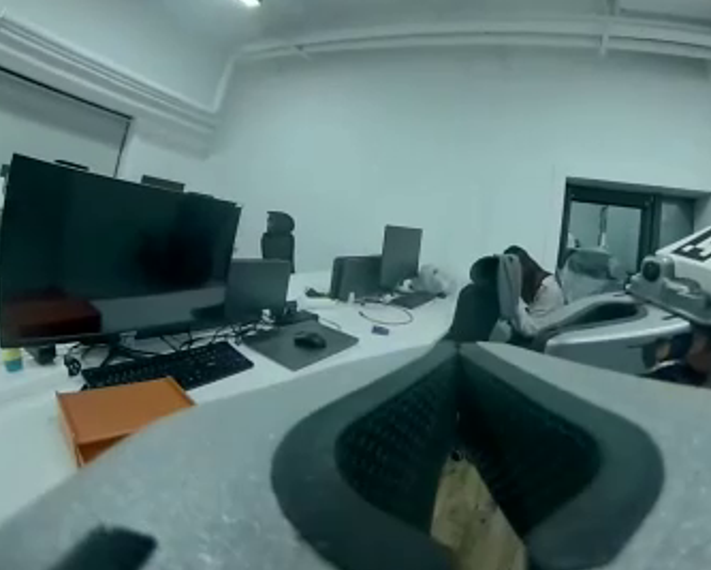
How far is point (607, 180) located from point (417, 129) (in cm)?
171.6

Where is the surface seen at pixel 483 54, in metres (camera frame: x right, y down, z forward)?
(1.053, -2.028, 2.193)

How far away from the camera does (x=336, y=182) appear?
314.0cm

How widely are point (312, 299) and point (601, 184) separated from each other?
88.70 inches

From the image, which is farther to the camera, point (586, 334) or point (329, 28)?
point (329, 28)

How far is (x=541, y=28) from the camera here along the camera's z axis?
1558 millimetres

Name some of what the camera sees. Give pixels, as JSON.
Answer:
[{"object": "container", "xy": [120, 419]}]

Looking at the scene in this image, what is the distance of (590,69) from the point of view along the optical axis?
67.86 inches

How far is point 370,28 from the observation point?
2.334m

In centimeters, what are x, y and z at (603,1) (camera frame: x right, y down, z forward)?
(202.8, -238.4, 147.5)

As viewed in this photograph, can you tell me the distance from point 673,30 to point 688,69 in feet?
1.778

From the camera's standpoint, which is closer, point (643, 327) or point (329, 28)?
point (643, 327)

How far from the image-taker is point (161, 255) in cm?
83.7

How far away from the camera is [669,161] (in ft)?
5.039

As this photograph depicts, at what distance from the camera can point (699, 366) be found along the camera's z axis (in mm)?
147

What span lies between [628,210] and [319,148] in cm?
307.5

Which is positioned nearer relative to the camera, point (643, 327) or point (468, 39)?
point (643, 327)

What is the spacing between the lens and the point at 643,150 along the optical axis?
5.355 feet
